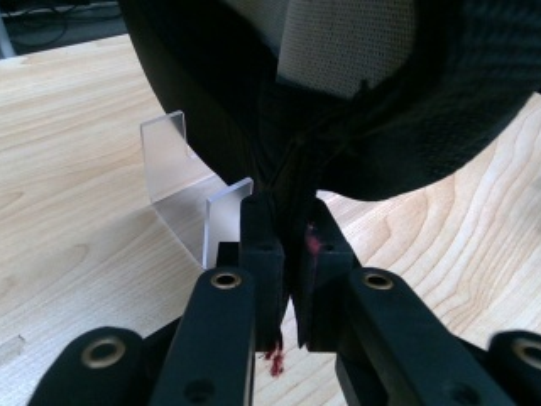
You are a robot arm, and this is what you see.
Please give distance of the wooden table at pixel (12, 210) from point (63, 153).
about 5.9 cm
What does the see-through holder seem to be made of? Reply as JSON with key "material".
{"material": "clear plastic"}
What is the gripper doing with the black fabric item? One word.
Holding
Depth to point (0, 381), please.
about 16.2 cm
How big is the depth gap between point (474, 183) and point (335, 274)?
about 24.2 cm
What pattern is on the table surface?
It has a light wood-grain pattern with wavy lines.
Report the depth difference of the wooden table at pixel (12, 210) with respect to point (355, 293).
about 15.1 cm
